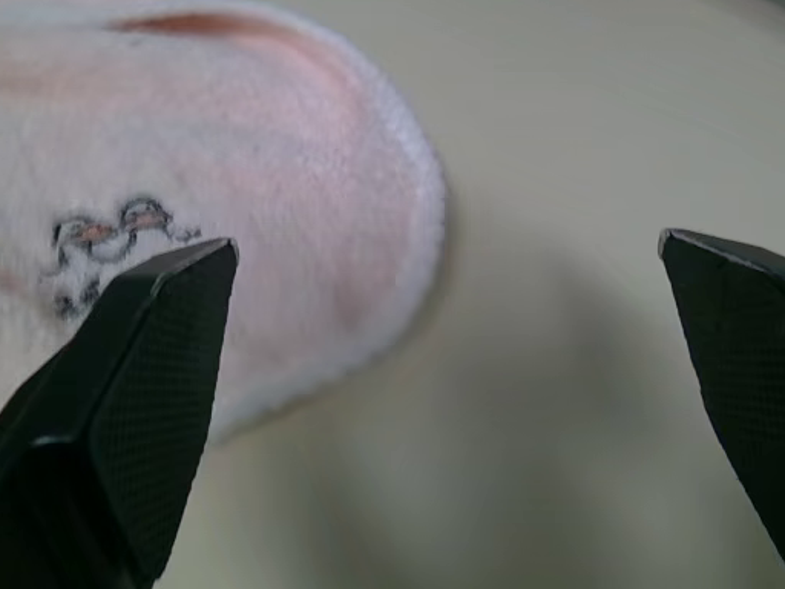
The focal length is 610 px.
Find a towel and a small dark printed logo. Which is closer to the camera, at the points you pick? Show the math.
Towel: at (108, 115), depth ≈ 18.6 cm
Small dark printed logo: at (94, 246), depth ≈ 15.5 cm
Comparison: 15.5 < 18.6
Closer to the camera: small dark printed logo
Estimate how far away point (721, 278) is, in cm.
8.4
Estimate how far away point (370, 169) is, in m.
0.19
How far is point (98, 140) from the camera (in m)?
0.18
